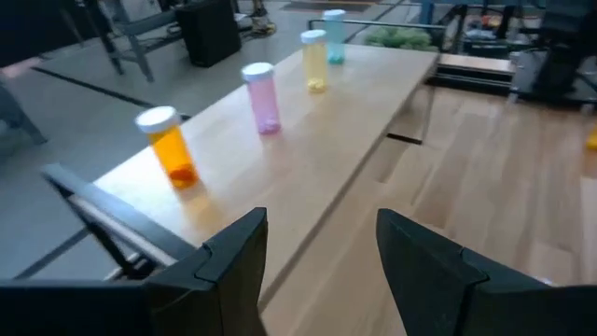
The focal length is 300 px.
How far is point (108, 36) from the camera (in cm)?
329.2
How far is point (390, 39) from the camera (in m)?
0.508
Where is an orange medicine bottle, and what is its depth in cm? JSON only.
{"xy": [159, 120], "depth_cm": 20.3}
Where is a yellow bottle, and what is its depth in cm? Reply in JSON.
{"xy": [312, 36], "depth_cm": 31.7}
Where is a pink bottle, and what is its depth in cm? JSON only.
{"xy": [257, 71], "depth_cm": 25.3}
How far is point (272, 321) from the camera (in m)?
0.301
